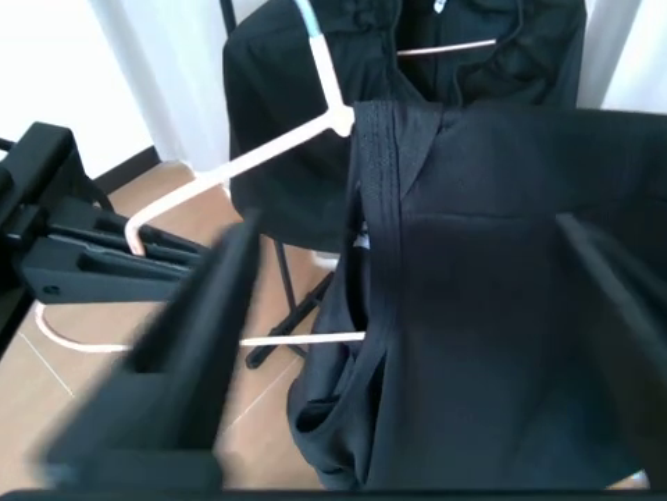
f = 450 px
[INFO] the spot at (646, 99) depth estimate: 0.523 metres
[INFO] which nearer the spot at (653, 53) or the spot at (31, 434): the spot at (653, 53)
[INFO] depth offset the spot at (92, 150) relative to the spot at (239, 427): 0.446 metres
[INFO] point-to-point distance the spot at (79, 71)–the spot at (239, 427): 1.156 metres
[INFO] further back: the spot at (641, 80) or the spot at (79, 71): the spot at (79, 71)
